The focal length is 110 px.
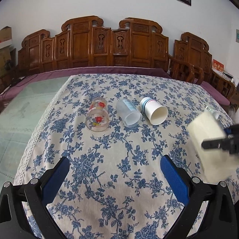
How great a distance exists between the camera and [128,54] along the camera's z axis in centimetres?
116.6

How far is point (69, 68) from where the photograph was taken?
3.799ft

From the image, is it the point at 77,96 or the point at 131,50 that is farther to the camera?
the point at 131,50

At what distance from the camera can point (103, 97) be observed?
465 mm

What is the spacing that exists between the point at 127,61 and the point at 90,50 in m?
0.458

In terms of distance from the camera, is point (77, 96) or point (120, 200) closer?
point (120, 200)

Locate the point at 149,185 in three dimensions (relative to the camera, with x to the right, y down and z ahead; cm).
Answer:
(6.8, 14.2, 21.1)

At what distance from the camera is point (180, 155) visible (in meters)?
0.272

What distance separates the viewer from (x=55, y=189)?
0.071m

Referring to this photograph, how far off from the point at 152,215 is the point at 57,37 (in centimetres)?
170.4

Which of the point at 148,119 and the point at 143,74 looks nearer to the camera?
the point at 148,119

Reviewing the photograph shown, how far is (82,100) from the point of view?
429 mm

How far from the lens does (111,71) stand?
106.7 centimetres

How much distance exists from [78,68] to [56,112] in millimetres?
993

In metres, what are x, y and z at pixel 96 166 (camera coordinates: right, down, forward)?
(-0.052, 0.108, 0.240)

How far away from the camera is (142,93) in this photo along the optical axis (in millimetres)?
512

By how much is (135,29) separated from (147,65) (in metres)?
0.483
